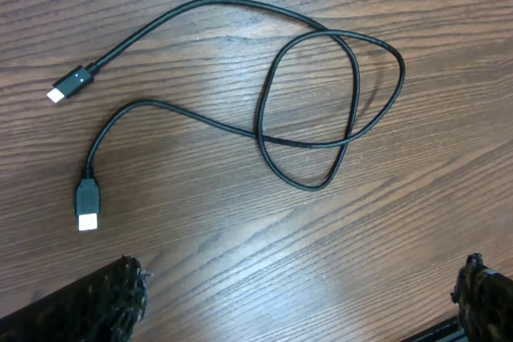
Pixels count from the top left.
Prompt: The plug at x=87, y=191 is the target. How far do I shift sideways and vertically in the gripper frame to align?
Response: 15.9 cm to the left, then 5.5 cm down

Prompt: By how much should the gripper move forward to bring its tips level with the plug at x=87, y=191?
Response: about 13.5 cm

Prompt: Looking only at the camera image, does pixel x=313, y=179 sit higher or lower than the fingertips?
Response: higher

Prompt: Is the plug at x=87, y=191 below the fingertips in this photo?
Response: no

